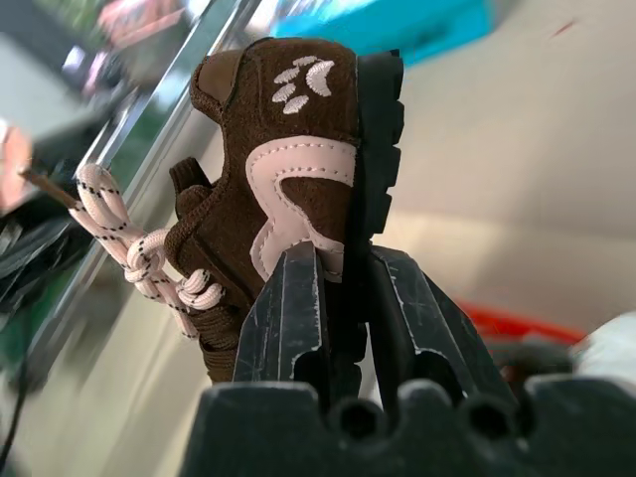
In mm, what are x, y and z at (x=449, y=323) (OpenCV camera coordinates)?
(24, 15, 68)

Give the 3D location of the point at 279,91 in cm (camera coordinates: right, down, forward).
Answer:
(-0.8, -3.4, 9.3)

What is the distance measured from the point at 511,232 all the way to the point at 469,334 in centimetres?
25.6

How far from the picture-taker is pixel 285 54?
0.313 feet

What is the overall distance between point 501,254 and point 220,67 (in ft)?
0.828

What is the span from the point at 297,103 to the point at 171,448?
35.7 centimetres

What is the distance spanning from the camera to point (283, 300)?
0.072 metres

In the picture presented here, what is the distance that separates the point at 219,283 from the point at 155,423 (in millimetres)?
316

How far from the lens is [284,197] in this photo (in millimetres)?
97

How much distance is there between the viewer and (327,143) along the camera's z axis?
89mm

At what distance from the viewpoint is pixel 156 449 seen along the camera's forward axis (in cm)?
35.3

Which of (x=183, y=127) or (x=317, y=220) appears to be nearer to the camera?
(x=317, y=220)

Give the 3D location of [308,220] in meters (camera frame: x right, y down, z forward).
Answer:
(-0.001, -0.004, 0.094)

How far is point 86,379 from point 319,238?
46.3 cm

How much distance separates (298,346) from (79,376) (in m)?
0.494

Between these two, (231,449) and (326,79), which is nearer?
(231,449)

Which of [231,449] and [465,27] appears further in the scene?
[465,27]

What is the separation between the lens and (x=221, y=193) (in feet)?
0.360

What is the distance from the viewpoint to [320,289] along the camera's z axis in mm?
75

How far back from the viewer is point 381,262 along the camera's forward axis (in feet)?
0.283

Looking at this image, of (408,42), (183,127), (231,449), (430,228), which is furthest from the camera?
(183,127)

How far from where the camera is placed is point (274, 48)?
9.7 centimetres

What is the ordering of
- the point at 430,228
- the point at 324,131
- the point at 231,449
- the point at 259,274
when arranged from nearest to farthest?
the point at 231,449 < the point at 324,131 < the point at 259,274 < the point at 430,228
